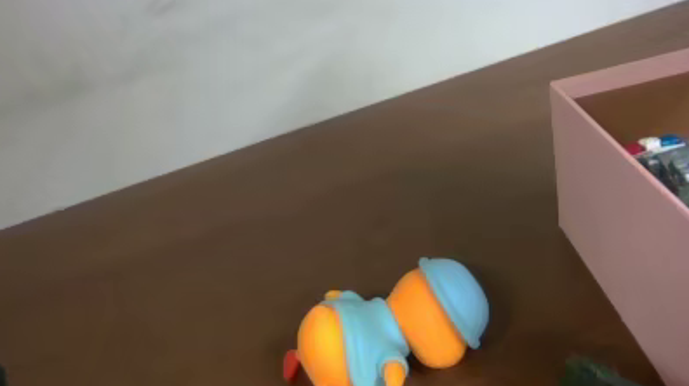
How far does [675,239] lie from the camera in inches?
8.57

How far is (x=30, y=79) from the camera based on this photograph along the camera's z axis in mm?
543

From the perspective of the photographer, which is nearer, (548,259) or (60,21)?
(548,259)

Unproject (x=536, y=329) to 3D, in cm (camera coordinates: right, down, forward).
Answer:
(10.2, 7.4, 31.5)

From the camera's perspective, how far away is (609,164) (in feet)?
0.865

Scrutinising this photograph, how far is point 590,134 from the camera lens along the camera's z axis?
0.276m

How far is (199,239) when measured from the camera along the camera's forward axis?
48.2cm

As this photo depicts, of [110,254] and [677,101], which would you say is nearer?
[677,101]

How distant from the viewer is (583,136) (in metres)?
0.288

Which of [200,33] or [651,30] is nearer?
[200,33]

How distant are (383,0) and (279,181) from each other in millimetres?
222

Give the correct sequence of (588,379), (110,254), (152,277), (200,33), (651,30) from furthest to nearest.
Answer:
(651,30) → (200,33) → (110,254) → (152,277) → (588,379)

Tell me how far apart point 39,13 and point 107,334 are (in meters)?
0.328

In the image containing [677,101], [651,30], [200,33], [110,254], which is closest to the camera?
[677,101]

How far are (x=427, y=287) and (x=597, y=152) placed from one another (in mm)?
104

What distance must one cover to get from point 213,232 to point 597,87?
0.314 meters

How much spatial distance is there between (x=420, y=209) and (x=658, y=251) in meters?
0.215

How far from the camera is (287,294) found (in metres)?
0.389

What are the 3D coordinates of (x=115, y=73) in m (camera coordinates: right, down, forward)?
(-0.236, -0.123, 0.560)

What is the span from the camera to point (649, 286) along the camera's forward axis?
25.3 cm

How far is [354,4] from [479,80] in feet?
0.511

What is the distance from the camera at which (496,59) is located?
0.649m

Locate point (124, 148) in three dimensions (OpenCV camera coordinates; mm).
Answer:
(-241, -49, 598)
